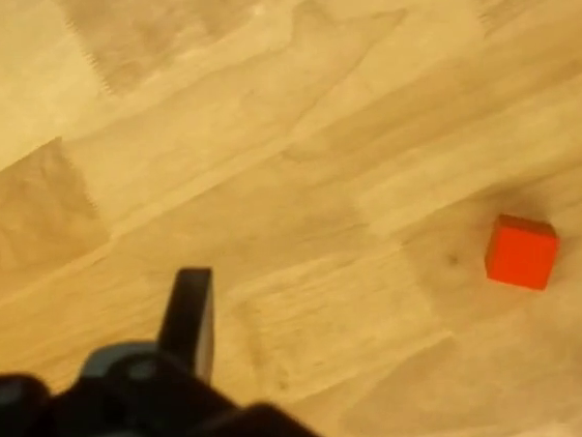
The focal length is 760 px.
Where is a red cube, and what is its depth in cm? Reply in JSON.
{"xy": [521, 253], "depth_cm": 42.3}
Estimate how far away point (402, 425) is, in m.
0.499
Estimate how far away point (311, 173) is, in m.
0.470
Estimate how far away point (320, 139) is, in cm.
46.4
